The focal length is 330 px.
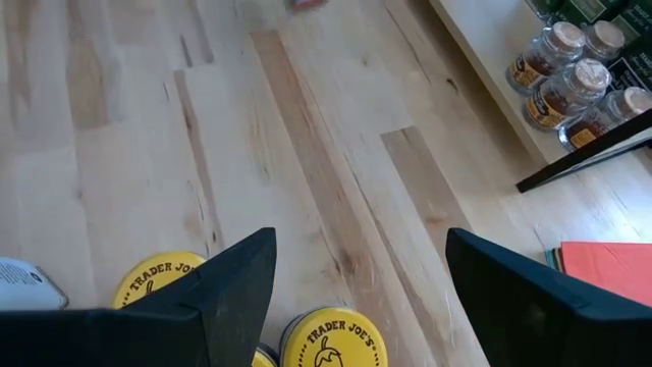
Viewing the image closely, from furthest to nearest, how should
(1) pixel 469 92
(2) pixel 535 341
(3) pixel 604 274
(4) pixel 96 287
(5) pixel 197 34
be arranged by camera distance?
1. (1) pixel 469 92
2. (5) pixel 197 34
3. (3) pixel 604 274
4. (4) pixel 96 287
5. (2) pixel 535 341

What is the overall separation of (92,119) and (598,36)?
0.46m

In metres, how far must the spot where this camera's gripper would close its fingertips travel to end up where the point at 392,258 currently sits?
0.19

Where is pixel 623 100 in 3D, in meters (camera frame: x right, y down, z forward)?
(0.231, -0.068, 0.259)

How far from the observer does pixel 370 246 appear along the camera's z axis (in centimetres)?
28.7

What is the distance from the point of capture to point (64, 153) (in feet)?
0.90

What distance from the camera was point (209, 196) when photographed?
11.06 inches

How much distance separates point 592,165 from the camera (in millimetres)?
365

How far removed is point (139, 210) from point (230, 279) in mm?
239

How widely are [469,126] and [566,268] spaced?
165 millimetres

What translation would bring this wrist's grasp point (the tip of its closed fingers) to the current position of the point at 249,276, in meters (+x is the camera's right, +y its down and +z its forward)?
(-0.031, 0.004, -0.030)

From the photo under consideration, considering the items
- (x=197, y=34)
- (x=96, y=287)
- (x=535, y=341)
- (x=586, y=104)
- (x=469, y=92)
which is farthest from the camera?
(x=469, y=92)

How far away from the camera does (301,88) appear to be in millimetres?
341

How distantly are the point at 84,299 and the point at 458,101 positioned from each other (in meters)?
0.39

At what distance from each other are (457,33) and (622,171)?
0.806 ft

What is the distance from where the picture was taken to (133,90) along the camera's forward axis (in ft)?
1.01

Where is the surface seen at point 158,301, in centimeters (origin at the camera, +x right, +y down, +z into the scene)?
(-3.2, 2.1, 6.0)

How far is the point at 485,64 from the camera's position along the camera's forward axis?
1.103 ft

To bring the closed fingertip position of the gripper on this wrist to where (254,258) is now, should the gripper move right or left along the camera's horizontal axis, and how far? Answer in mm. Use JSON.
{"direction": "left", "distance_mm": 30}

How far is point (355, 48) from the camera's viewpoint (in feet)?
1.23

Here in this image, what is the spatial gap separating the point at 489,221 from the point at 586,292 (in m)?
0.27

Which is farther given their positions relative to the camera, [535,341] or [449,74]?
[449,74]

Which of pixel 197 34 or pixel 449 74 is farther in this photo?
pixel 449 74

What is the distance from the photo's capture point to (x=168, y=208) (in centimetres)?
27.1

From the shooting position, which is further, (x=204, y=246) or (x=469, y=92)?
(x=469, y=92)

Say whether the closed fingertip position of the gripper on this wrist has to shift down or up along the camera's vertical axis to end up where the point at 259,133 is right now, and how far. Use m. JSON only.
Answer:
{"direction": "up", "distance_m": 0.069}

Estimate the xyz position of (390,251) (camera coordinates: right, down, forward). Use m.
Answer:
(0.051, 0.057, 0.289)
